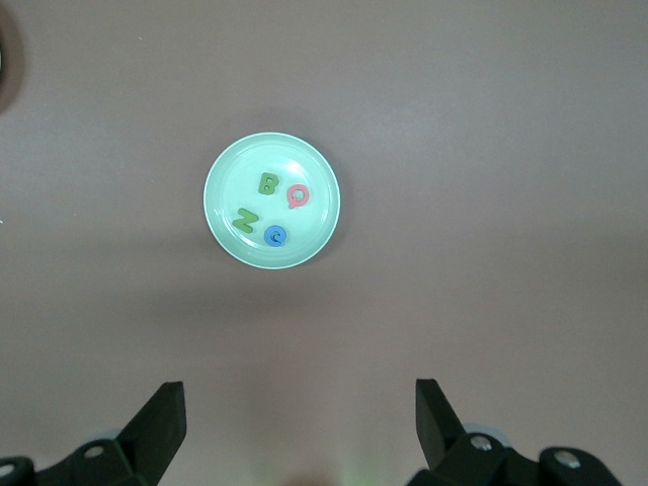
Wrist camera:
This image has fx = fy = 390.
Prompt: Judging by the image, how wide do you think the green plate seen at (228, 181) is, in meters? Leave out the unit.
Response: 0.199

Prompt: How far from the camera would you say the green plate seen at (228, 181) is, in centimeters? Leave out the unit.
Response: 58.3

